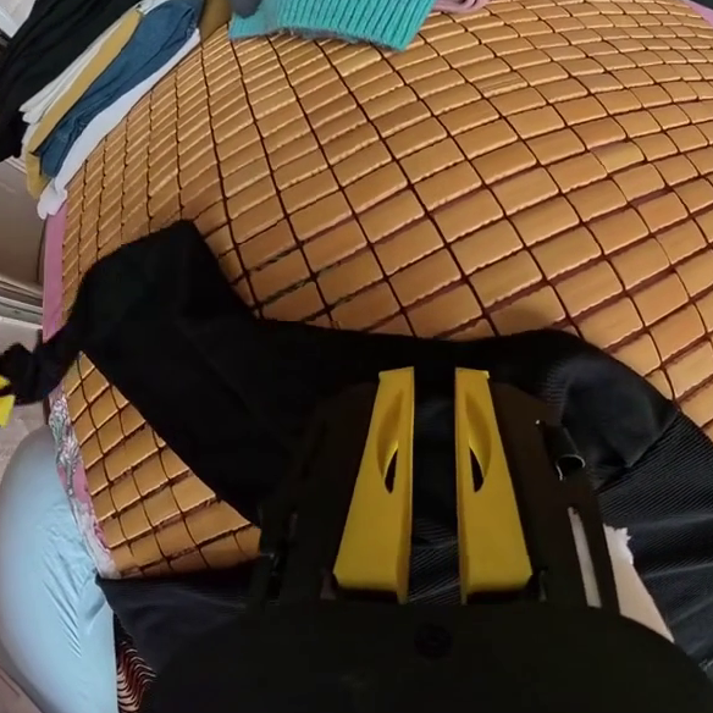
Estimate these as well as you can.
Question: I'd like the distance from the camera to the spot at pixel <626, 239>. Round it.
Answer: 14 cm

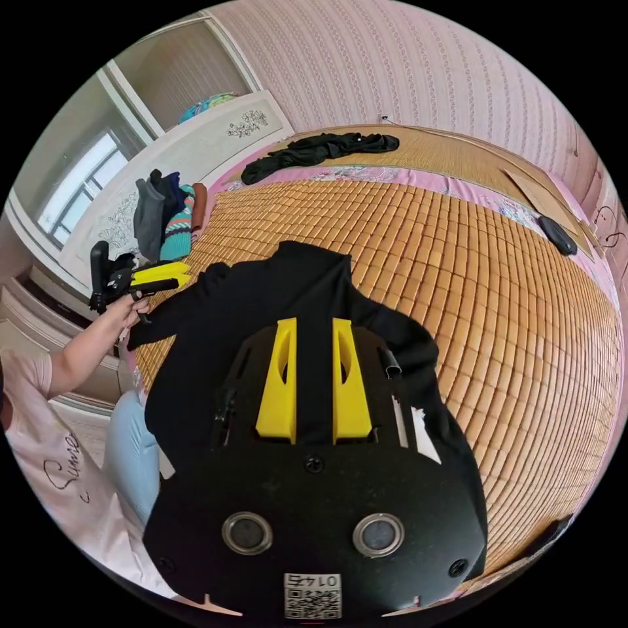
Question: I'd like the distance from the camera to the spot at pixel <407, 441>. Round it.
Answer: 5 cm

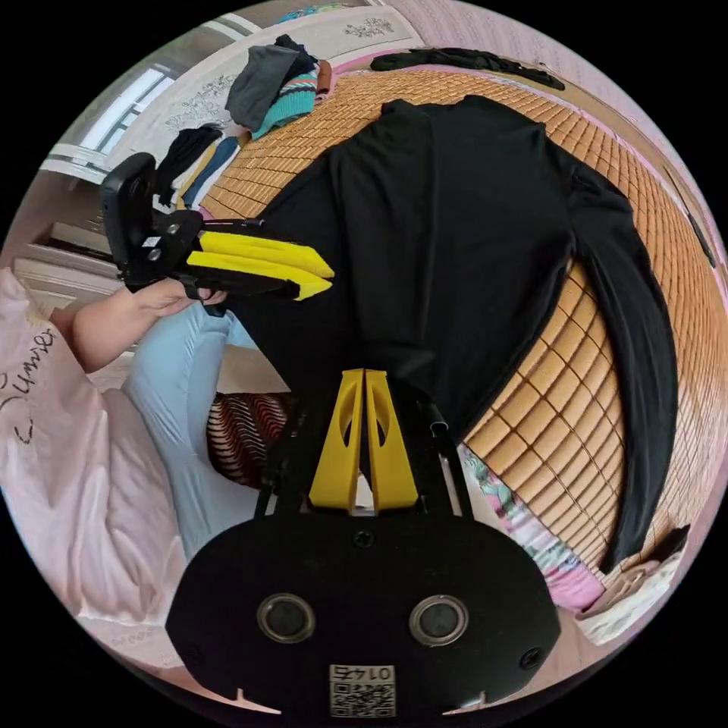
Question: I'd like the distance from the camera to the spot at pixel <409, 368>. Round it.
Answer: 20 cm

